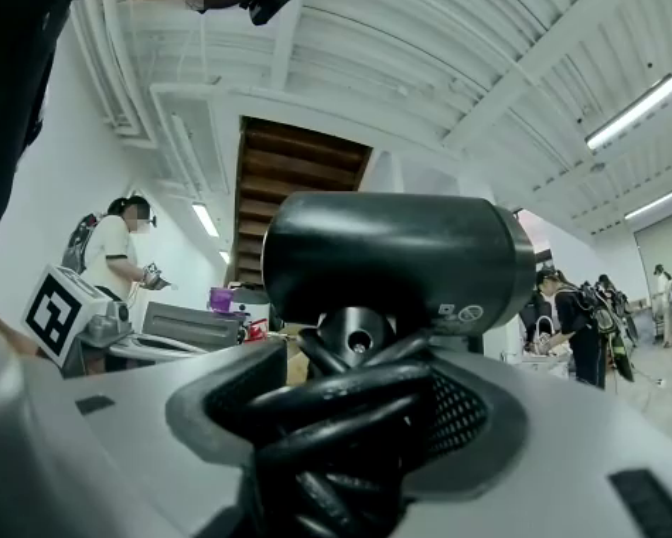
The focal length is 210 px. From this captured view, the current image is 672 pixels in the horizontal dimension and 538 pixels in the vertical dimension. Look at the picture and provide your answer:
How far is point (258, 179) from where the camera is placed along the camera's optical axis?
204.5cm

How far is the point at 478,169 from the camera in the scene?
5.957 ft

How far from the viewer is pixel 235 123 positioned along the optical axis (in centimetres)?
151.7

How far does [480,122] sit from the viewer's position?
4.428 ft

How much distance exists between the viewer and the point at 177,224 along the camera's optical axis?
3.152 meters

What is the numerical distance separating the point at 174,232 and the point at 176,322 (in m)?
2.925

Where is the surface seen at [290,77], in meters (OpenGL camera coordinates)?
(-0.394, 1.526, -1.308)

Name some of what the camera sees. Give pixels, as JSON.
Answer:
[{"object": "hair dryer", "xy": [391, 261]}]

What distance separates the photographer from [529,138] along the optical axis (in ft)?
4.887

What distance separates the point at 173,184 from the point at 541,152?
15.248ft

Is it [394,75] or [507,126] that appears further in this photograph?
[507,126]

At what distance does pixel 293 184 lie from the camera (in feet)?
7.054

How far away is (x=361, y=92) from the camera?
4.646ft

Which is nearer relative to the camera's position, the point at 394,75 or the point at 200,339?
the point at 200,339

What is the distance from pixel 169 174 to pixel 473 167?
3.666 meters

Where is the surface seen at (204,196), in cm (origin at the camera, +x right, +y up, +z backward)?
(-186.6, 97.7, -264.5)

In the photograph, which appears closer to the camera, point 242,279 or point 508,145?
point 508,145

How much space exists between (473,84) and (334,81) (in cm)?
116.1
